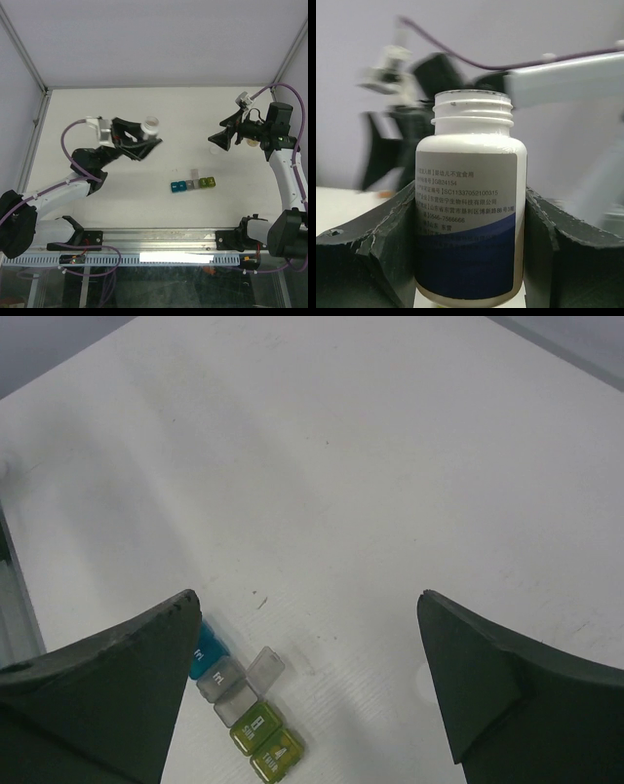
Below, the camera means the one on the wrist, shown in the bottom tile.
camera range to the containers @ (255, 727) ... 0.329 meters
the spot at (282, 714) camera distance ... 0.353 meters
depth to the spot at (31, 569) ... 0.480 meters
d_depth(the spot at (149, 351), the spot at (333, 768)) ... 0.302 meters
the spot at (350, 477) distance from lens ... 0.447 meters
